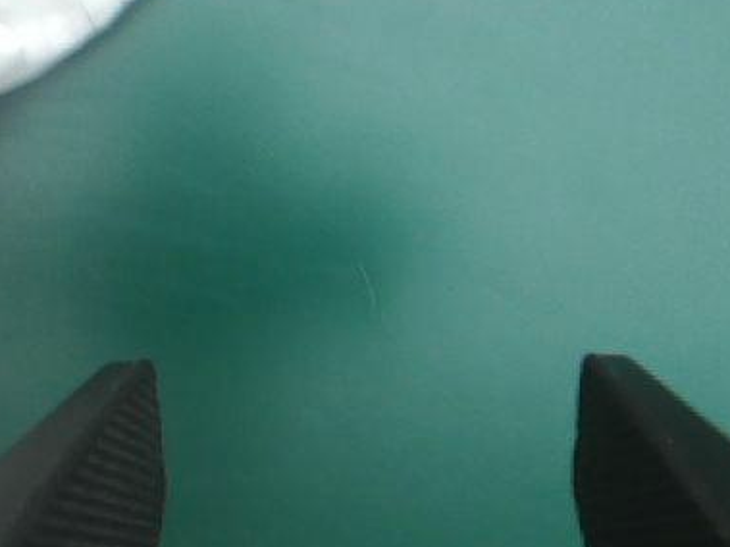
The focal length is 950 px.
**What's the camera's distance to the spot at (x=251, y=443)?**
about 7.7 in

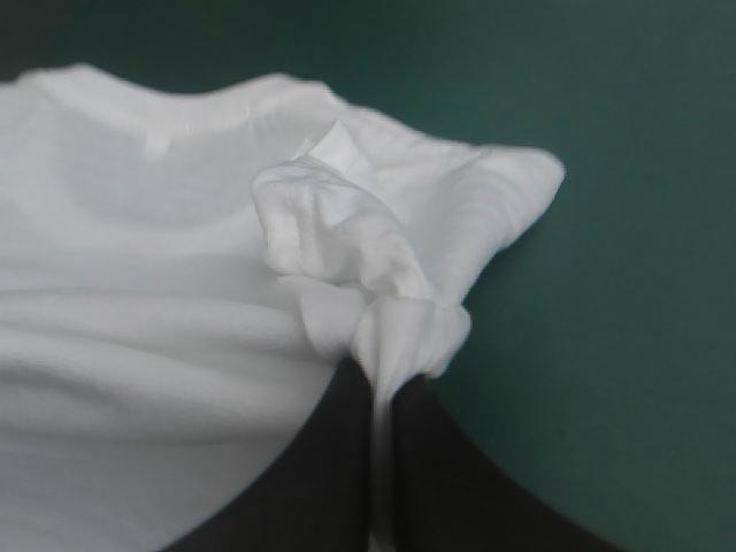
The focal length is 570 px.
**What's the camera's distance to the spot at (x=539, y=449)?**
about 11.6 in

